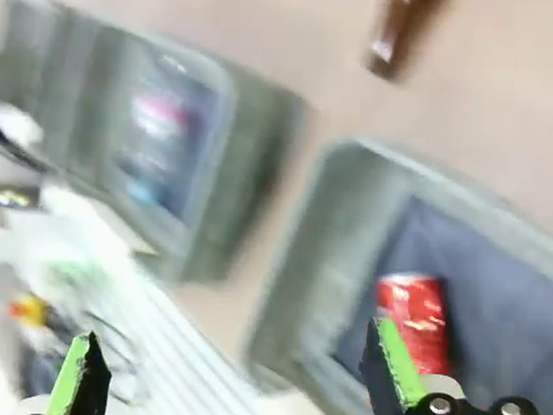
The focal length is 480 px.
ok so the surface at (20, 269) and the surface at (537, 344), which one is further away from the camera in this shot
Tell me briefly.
Probably the surface at (20, 269).
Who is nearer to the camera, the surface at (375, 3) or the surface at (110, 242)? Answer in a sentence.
The surface at (375, 3) is the nearer one.
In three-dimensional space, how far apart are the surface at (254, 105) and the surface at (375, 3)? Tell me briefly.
Best guess: 16cm.
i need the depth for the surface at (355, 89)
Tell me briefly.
About 44cm.
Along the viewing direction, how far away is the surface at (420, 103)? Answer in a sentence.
I'd say 40cm.
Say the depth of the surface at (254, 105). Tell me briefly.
About 42cm.
